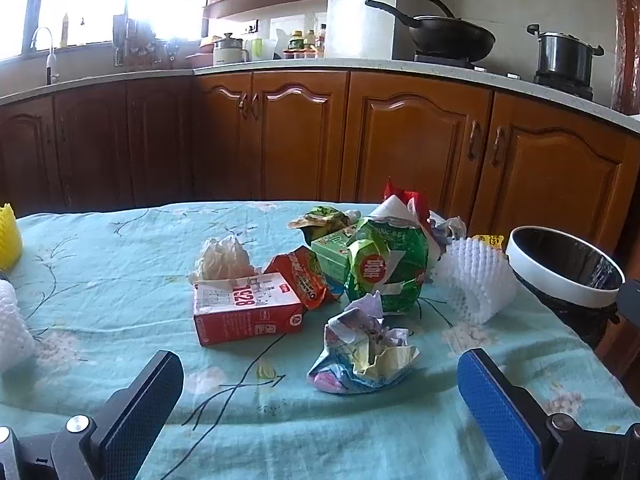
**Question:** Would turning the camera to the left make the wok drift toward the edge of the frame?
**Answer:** Yes

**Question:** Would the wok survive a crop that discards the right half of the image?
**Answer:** No

